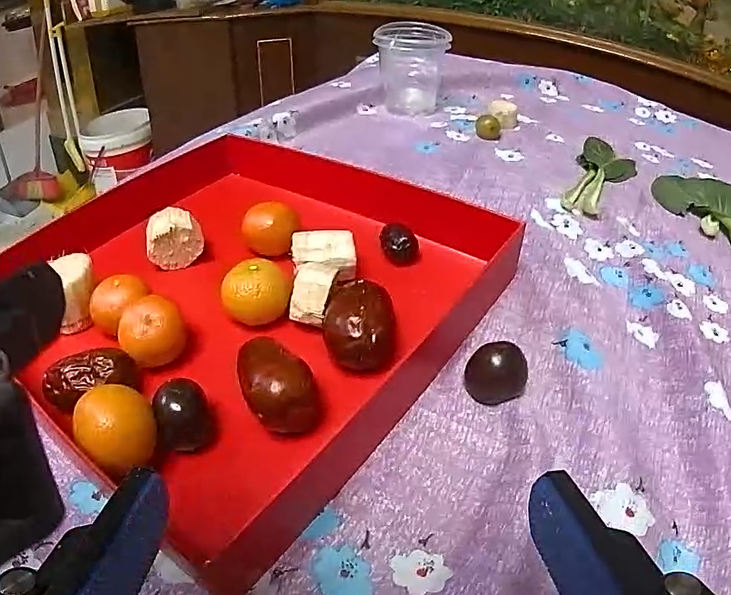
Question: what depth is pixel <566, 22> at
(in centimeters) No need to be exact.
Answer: 116

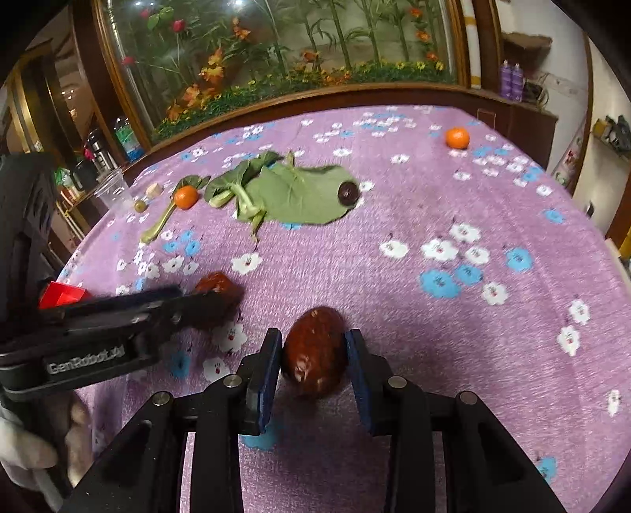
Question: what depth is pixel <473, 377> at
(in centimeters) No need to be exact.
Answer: 10

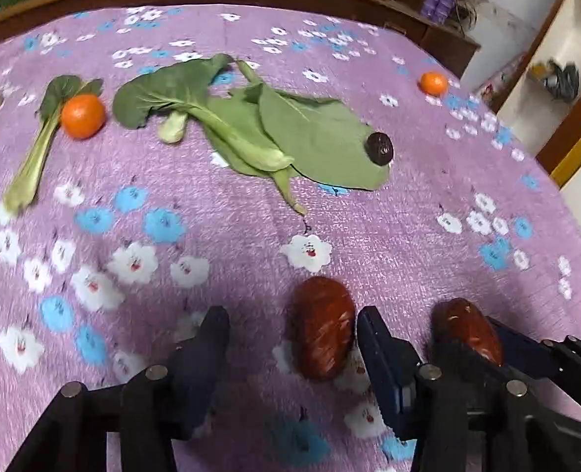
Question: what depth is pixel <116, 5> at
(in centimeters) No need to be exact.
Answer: 67

